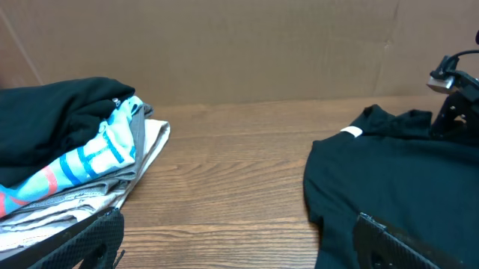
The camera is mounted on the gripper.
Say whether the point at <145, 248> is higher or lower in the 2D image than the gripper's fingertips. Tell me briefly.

In the 2D image, the point at <145, 248> appears lower than the gripper's fingertips.

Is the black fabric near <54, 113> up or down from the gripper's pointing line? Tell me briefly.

It's down in the gripper's frame.

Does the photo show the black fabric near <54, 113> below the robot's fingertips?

No.

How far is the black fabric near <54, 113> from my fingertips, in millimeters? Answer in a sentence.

The straight-line distance between the gripper tips and the black fabric near <54, 113> is 337 millimeters.

